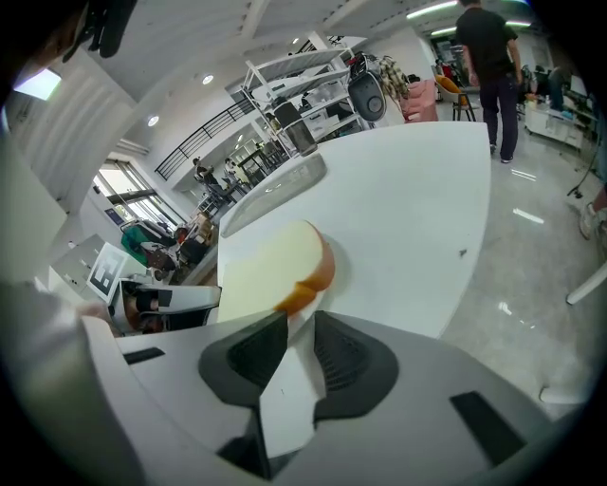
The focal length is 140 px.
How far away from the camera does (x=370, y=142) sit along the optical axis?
0.977 ft

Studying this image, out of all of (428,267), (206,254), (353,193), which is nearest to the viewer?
(428,267)

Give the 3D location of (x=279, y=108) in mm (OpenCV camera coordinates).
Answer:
(-92, -496, 419)

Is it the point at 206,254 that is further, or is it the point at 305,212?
the point at 206,254

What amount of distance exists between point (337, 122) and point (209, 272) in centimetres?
319.2

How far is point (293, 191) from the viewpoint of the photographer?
0.313 metres

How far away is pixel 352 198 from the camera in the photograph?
7.53 inches

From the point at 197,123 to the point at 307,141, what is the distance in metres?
7.164

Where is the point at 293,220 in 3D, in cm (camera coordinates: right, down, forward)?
(-1.8, -3.6, 24.2)

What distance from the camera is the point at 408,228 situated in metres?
0.116

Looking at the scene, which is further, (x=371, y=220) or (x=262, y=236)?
(x=262, y=236)

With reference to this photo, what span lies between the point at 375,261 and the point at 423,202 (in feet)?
0.281

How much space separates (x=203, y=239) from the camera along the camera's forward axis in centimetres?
231.3

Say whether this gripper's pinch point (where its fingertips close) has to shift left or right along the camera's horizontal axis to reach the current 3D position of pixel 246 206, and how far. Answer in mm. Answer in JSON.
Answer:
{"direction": "left", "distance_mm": 202}

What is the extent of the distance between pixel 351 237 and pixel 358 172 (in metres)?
0.152

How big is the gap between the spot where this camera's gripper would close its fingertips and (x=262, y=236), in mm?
189

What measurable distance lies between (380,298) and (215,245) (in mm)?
2647

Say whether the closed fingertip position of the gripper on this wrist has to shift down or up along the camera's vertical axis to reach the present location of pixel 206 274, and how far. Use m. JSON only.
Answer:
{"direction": "down", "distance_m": 0.470}

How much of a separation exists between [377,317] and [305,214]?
0.593 feet

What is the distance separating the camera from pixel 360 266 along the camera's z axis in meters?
0.121

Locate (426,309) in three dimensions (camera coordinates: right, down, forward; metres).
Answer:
(0.080, 0.044, 0.071)

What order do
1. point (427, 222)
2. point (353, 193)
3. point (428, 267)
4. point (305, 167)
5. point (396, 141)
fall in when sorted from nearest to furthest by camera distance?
point (428, 267) < point (427, 222) < point (353, 193) < point (396, 141) < point (305, 167)

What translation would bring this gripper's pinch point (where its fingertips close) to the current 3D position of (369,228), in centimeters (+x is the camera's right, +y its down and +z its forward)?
(7.6, -6.7, 3.6)

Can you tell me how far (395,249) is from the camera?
112 millimetres

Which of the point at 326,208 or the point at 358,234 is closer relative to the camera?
the point at 358,234

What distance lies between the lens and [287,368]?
0.092m

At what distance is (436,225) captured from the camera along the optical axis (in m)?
0.100
